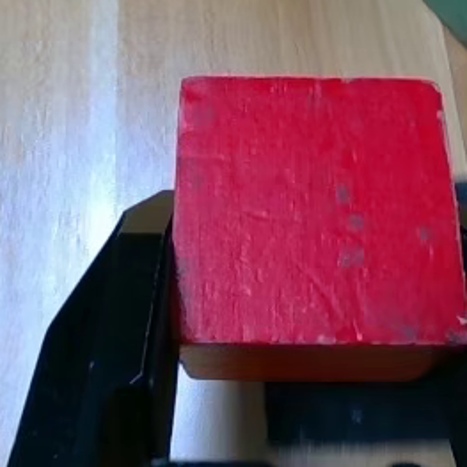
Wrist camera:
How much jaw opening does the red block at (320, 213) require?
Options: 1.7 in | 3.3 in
1.7 in

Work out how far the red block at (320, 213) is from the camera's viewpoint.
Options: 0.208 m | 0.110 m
0.110 m

